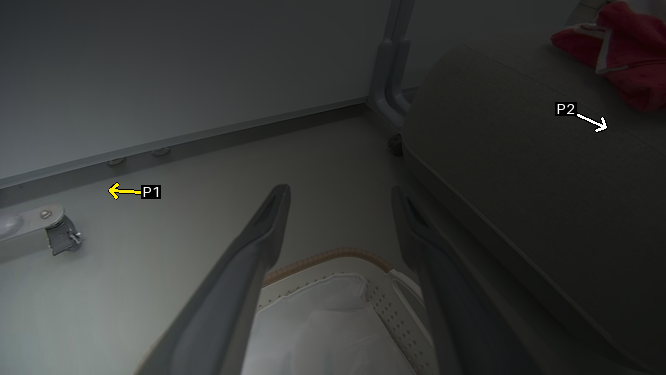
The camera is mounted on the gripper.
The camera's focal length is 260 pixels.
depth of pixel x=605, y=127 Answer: Roughly 11.4 in.
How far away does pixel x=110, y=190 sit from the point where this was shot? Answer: The camera is 20.4 in from pixel x=110, y=190.
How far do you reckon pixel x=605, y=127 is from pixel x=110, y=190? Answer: They're about 32.9 in apart.
